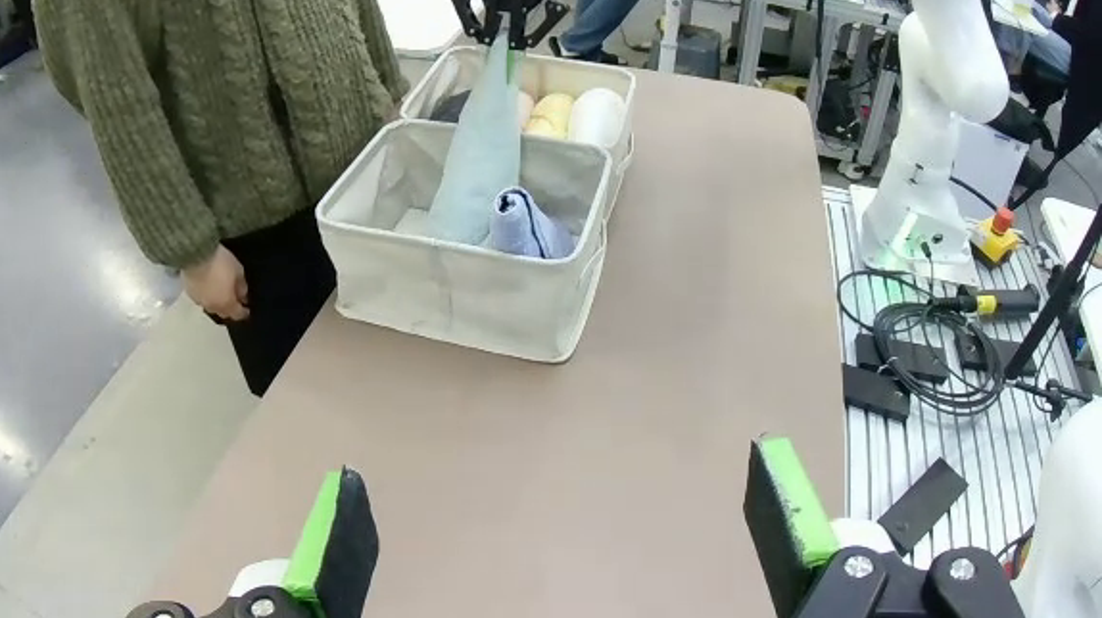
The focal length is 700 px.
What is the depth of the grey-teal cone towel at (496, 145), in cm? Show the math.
Actual span ≈ 7.7 cm
Endpoints: (453, 132), (521, 153)
Span in the image = √((521 - 453)² + (153 - 132)²) = 71 px
Distance from the camera = focal length · actual span / span in the image = 700 · 7.7 / 71 = 75.9 cm
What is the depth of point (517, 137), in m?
0.74
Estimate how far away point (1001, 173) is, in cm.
190.7
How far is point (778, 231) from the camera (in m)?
0.88
